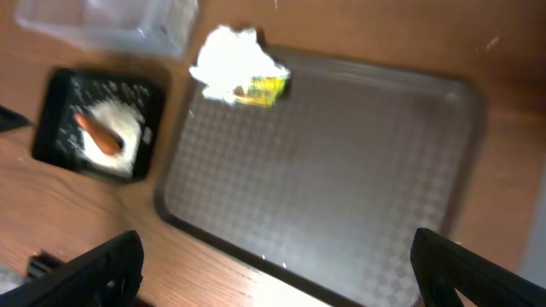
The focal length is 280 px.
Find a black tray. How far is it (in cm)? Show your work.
Location: (78, 89)
Endpoints: (86, 174), (112, 74)
Apparent span = sqrt((112 - 86)^2 + (174 - 74)^2) = 103 px
Real span: about 19.0 cm
Distance from the camera = focal length * real span / apparent span = 280 * 19.0 / 103 = 51.7 cm
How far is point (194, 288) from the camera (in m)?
0.417
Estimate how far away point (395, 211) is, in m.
0.332
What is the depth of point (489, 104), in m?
0.310
